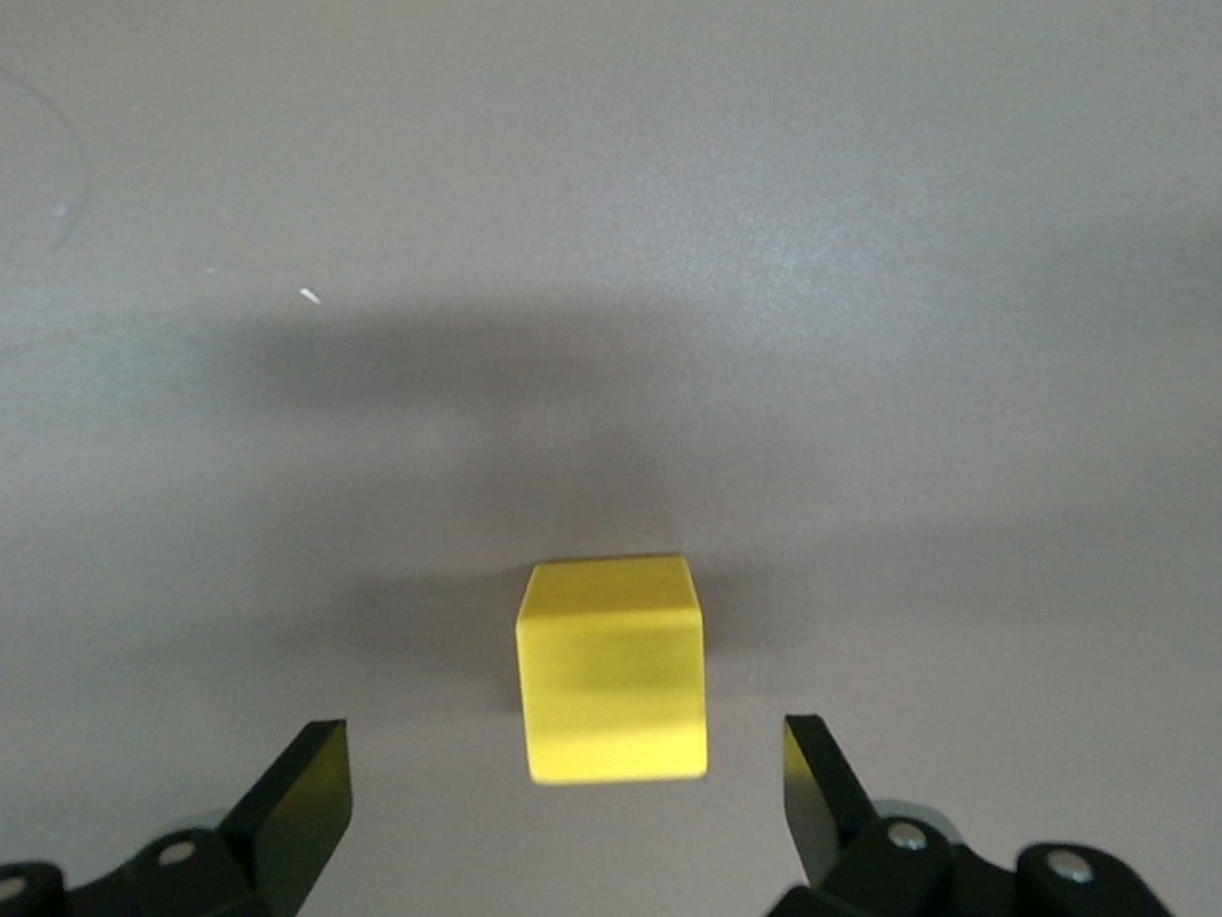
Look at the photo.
Tell me the width of the yellow block in the real world. (Unit: cm)
Answer: 5 centimetres.
the depth at the yellow block, in cm?
Answer: 20 centimetres.
